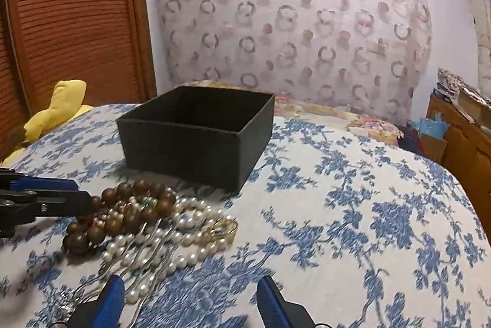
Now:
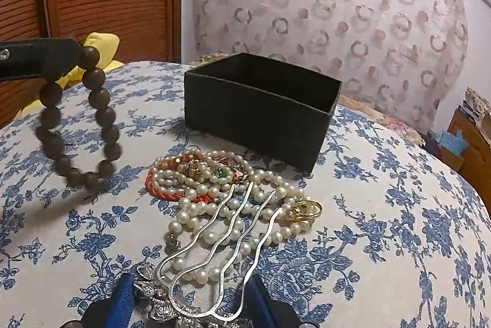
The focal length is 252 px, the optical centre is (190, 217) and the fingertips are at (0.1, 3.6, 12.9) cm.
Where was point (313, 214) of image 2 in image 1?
[230, 232]
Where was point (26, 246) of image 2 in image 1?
out of view
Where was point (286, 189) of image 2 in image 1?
[203, 212]
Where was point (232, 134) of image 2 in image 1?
[165, 168]
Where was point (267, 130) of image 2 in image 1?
[191, 160]
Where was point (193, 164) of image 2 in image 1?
[124, 201]
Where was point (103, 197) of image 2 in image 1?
[54, 239]
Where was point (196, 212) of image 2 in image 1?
[123, 243]
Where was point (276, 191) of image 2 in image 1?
[194, 216]
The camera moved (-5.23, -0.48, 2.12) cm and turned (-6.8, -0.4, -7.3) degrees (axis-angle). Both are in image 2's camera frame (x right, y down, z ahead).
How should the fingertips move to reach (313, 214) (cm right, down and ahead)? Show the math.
In image 1: (230, 232)
Lens distortion: too large to triangulate
Depth ≈ 15.3 cm
Right of the camera ≈ 8.1 cm
Down from the camera ≈ -0.2 cm
From the fingertips = (right, down, depth) − fingertips = (8.1, -0.2, 15.3) − (0.1, 3.6, 12.9) = (8.0, -3.8, 2.4) cm
Is that point where the fingertips would close? no
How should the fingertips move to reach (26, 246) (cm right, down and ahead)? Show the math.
In image 1: out of view, so can't triangulate
Depth ≈ 14.5 cm
Right of the camera ≈ -11.2 cm
Down from the camera ≈ 2.0 cm
From the fingertips = (right, down, depth) − fingertips = (-11.2, 2.0, 14.5) − (0.1, 3.6, 12.9) = (-11.3, -1.6, 1.6) cm
Is that point where the fingertips would close? no
